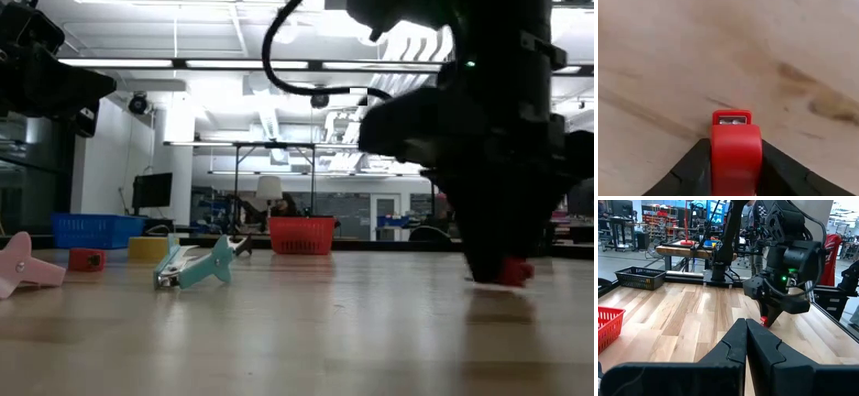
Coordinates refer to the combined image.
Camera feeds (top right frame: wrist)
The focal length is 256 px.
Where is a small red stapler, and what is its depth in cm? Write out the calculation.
Location: (735, 159)
Edges: (710, 158), (762, 158)
Size in pixels = 762 - 710 = 52 px
Physical size ≈ 1.7 cm
Distance = focal length × physical size / size in pixels = 256 × 1.7 / 52 = 8.4 cm
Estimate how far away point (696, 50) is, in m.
0.104
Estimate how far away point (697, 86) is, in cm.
10.8
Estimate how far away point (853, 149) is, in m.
0.112
